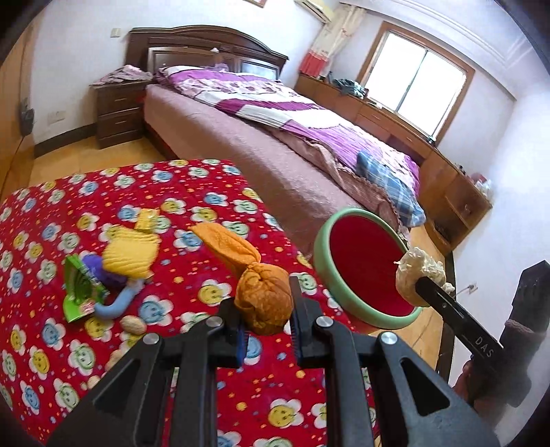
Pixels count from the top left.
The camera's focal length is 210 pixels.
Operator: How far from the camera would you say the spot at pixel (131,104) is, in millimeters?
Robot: Somewhere near 1139 mm.
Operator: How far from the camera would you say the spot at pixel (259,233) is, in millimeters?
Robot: Somewhere near 319 mm.
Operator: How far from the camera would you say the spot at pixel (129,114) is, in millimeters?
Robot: Somewhere near 1183 mm.
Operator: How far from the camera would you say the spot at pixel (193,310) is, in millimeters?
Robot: Somewhere near 207 mm.
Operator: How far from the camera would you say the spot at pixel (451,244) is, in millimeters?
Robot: Somewhere near 1702 mm.
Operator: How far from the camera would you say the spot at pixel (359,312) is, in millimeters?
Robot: Somewhere near 258 mm.
